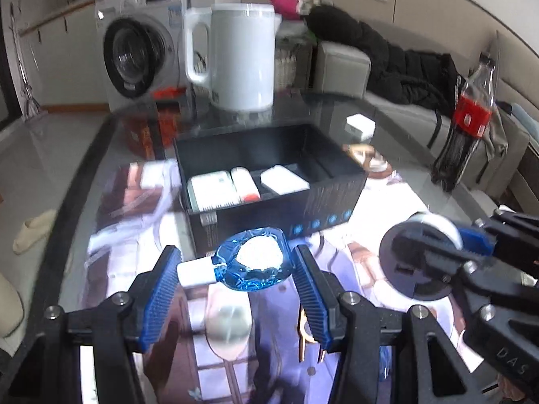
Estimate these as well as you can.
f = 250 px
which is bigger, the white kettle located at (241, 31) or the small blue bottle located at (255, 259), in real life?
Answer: The white kettle
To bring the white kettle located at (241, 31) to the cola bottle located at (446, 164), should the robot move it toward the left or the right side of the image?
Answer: Right
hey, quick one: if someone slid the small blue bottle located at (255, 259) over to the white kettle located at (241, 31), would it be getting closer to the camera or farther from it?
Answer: Farther
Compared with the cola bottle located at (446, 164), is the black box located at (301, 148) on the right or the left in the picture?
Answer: Left
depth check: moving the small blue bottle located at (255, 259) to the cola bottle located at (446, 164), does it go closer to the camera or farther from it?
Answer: Farther
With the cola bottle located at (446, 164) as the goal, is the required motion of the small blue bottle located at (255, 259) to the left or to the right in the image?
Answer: Right
